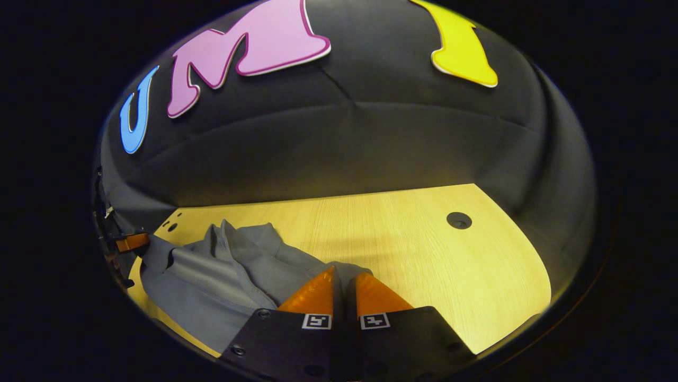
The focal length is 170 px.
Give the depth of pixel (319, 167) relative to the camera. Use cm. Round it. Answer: 33 centimetres
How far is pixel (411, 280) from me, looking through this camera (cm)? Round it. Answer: 19 centimetres
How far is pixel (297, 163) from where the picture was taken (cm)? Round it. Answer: 32 centimetres
